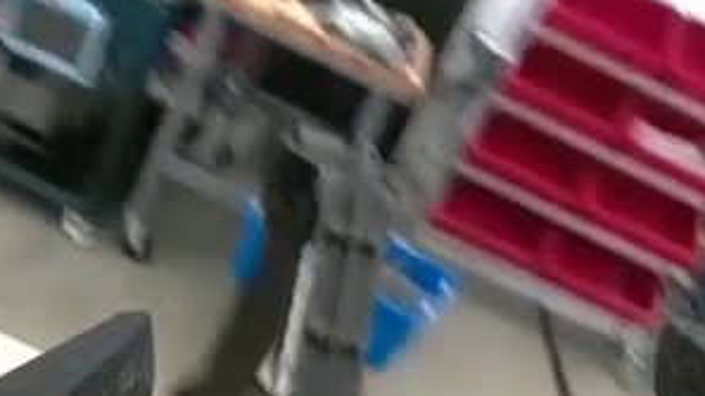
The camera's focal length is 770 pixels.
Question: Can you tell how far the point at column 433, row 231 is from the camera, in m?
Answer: 3.410 metres

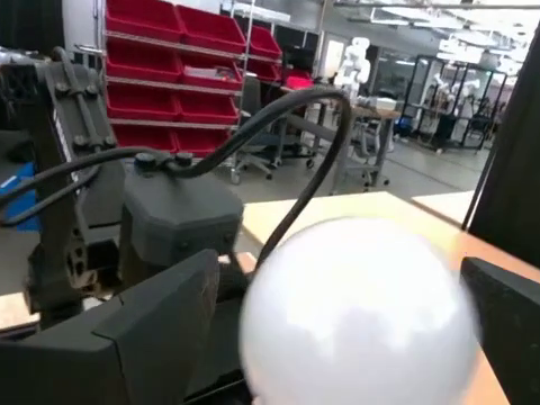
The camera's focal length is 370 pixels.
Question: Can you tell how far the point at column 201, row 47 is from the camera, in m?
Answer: 3.101 metres

